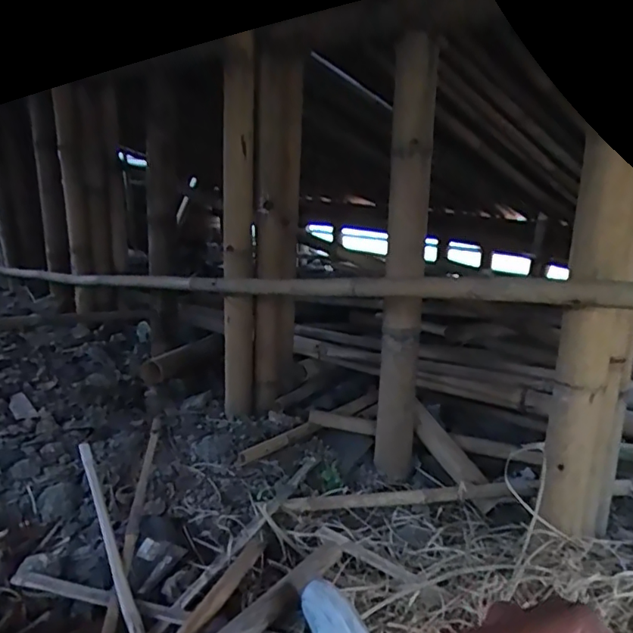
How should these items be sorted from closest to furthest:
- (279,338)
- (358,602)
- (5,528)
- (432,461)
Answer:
(358,602) → (5,528) → (432,461) → (279,338)

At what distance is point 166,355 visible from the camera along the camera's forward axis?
80.06 inches

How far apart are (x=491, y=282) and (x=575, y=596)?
20.35 inches

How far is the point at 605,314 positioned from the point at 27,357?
1980 mm

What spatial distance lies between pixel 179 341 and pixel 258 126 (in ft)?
4.018

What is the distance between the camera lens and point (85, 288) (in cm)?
245.4

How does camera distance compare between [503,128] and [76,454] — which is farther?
[503,128]

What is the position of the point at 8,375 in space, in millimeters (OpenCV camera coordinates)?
(-1089, 208, 1938)

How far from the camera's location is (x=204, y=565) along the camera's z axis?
1.057 metres

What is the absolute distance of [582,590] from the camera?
845mm

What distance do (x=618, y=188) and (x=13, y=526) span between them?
129.2cm

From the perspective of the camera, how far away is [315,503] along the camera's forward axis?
1.293 meters

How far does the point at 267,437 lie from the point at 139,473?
344mm

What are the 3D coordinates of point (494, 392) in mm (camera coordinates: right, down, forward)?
(501, 214, 1538)

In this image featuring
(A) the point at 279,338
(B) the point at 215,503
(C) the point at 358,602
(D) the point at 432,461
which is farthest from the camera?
(A) the point at 279,338

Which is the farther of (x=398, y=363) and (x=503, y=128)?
(x=503, y=128)

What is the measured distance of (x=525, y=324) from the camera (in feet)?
6.248

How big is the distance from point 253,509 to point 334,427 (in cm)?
37.3

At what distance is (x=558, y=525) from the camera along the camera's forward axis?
3.321 ft

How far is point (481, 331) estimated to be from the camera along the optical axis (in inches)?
75.05

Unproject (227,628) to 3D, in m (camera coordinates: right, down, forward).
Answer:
(-0.134, 0.472, 0.828)

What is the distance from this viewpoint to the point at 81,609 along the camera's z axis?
37.26 inches

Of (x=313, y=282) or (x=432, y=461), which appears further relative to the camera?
(x=432, y=461)
